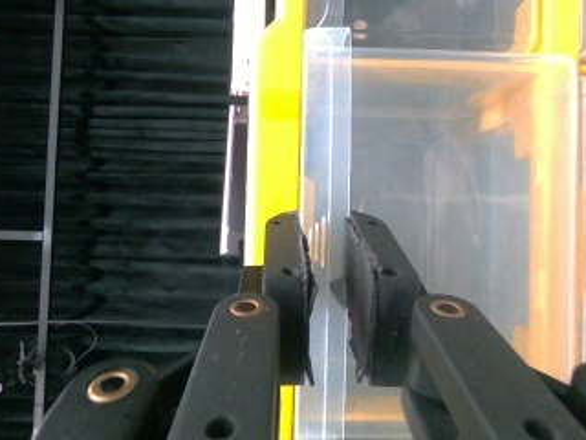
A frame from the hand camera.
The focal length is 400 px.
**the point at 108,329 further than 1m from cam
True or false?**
True

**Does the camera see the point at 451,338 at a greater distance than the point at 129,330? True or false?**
False

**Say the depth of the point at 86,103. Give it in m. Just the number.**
1.9

